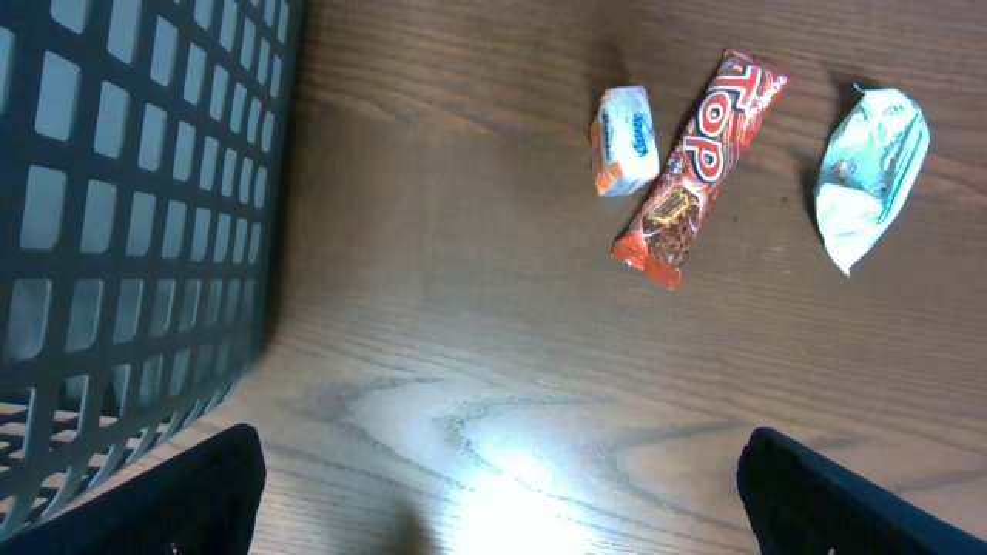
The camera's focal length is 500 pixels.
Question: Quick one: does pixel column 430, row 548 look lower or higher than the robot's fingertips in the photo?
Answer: lower

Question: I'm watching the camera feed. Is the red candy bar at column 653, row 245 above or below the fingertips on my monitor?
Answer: above

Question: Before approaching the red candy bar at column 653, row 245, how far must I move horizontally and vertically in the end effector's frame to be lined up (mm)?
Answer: 105 mm to the right, then 57 mm down

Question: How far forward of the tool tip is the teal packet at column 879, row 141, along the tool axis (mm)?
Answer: ~254 mm

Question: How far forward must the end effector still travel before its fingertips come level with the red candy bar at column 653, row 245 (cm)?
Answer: ~24.5 cm

